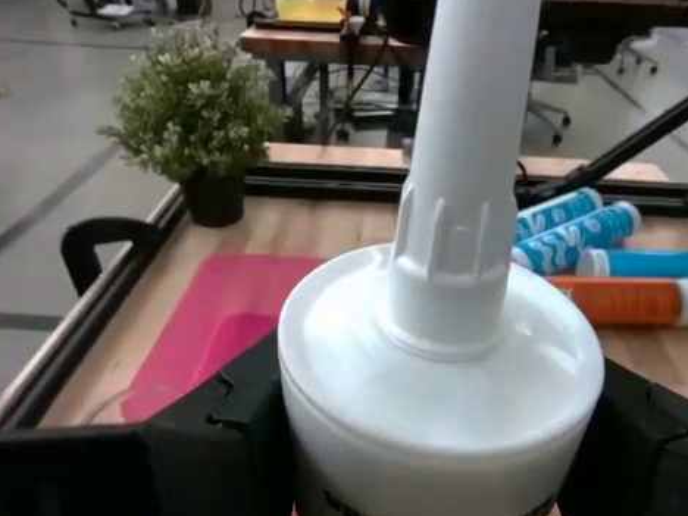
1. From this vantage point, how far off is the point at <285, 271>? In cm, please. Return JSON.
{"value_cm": 46.9}
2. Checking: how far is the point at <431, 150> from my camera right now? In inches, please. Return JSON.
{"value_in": 2.6}
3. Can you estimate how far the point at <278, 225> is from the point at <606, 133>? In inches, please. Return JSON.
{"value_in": 121.1}
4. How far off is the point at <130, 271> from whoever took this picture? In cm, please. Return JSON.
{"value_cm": 52.2}
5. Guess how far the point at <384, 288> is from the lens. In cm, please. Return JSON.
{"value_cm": 8.4}
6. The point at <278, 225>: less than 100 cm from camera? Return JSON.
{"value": true}
